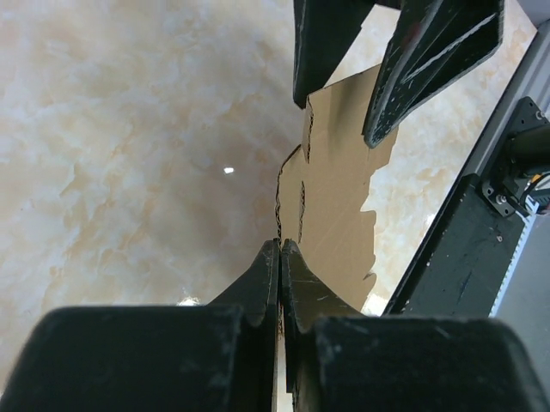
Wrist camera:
Who's farther from the camera here, the surface at (280, 380) or the surface at (202, 125)? Answer: surface at (202, 125)
How much is the distance from the surface at (76, 311) to the surface at (227, 267)? (in m) Answer: 0.269
Is the surface at (270, 23) nearer to the camera than the surface at (76, 311), or the other way round? Answer: surface at (76, 311)
